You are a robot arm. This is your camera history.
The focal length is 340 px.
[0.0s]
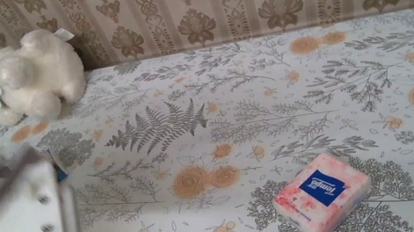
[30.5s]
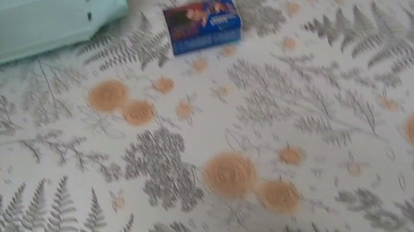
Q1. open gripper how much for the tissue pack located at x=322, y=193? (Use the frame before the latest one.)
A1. Measured across, the tissue pack located at x=322, y=193 comes to 5.5 centimeters.

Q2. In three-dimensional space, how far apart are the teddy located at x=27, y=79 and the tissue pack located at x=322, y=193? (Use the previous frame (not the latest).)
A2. From the teddy located at x=27, y=79 to the tissue pack located at x=322, y=193 it is 45.9 centimeters.

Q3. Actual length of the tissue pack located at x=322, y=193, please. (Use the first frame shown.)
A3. Tip to tip, the tissue pack located at x=322, y=193 measures about 7.8 centimeters.

